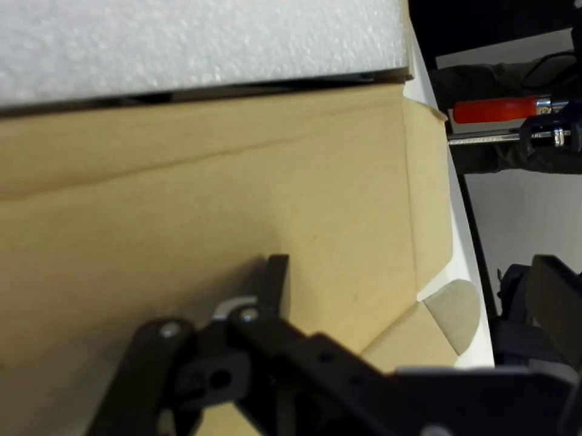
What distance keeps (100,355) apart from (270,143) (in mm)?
84

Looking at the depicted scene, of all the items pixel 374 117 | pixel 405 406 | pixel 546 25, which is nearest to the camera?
pixel 405 406

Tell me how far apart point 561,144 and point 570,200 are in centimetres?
194.2

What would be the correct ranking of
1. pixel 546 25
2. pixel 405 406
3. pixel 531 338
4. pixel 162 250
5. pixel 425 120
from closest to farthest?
pixel 405 406 → pixel 162 250 → pixel 425 120 → pixel 546 25 → pixel 531 338

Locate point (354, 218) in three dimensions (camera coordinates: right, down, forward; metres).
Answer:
(0.029, 0.000, 0.196)

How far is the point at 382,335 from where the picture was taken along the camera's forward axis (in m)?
0.22

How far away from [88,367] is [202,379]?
0.03m

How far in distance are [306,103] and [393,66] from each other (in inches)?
2.46

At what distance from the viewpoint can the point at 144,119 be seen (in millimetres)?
124

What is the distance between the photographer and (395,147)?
0.708 ft

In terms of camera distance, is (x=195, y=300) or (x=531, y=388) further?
(x=195, y=300)

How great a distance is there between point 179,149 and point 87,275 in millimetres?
42

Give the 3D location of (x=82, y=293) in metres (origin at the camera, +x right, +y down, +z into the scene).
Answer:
(-0.052, 0.019, 0.116)

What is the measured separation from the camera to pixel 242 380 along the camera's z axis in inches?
4.58

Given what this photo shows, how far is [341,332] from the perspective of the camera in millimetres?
198

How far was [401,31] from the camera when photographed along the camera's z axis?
0.21 m

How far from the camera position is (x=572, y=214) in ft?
6.41

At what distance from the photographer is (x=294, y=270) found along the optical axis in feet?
0.56

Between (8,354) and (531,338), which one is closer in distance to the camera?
(8,354)

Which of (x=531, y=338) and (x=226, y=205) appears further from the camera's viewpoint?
(x=531, y=338)

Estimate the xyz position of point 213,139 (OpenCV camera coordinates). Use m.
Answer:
(-0.024, -0.024, 0.139)

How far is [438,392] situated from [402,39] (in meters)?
0.17

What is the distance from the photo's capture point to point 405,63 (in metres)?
0.21
